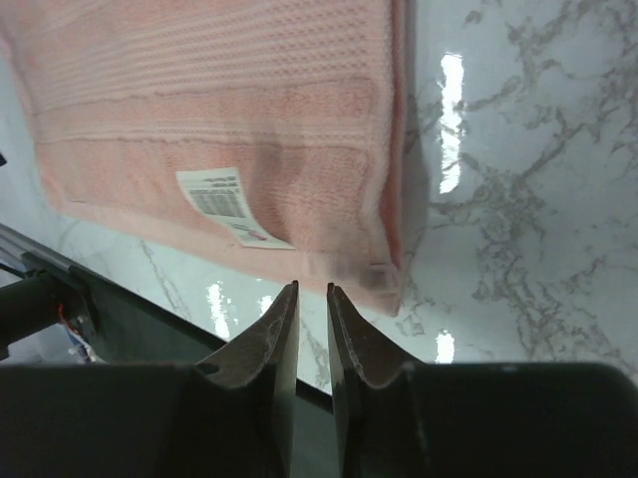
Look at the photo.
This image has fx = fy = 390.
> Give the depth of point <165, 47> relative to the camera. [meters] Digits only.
0.189
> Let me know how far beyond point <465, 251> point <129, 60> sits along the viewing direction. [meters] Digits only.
0.085
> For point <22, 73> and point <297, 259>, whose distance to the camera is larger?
point <22, 73>
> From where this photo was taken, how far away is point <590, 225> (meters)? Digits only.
0.104
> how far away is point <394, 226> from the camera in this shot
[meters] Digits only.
0.140
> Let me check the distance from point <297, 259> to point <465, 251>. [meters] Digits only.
0.076
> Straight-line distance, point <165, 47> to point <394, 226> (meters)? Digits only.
0.144
